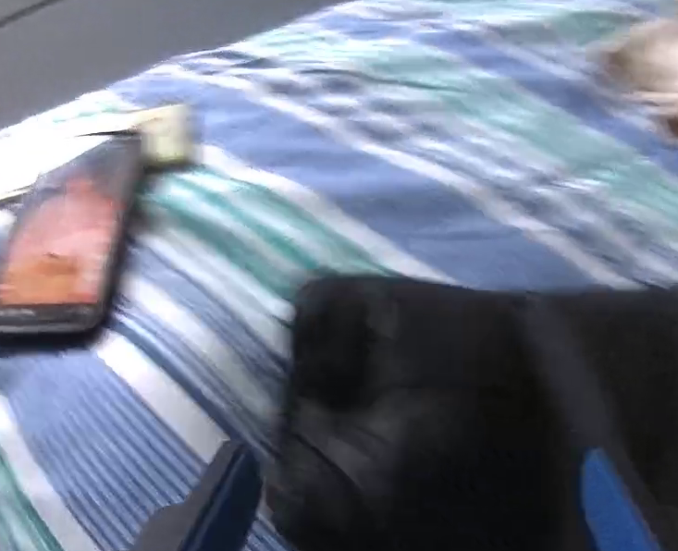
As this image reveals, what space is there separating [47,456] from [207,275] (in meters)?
0.113

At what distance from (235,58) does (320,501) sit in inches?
14.76

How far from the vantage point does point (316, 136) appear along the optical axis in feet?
1.151

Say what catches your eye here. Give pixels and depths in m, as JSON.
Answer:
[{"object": "phone", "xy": [67, 248], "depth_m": 0.281}, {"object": "sleeve cuff", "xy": [405, 433], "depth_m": 0.171}]

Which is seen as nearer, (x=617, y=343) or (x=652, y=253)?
(x=617, y=343)

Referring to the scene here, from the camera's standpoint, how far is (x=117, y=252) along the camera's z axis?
283 mm

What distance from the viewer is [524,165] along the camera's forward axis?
1.103ft

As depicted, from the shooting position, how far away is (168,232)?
292mm

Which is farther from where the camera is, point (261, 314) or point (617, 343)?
point (261, 314)

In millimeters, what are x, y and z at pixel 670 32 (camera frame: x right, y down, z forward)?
(319, -250, 465)

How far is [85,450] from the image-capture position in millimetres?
207

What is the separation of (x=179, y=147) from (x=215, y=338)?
159 mm

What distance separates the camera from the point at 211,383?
0.744 feet

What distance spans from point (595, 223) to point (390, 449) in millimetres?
204

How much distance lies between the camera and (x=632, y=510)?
0.082 meters

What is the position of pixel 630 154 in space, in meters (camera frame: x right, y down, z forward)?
(0.197, -0.086, 0.352)

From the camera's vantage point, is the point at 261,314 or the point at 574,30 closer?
the point at 261,314

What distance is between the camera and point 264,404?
22.0cm
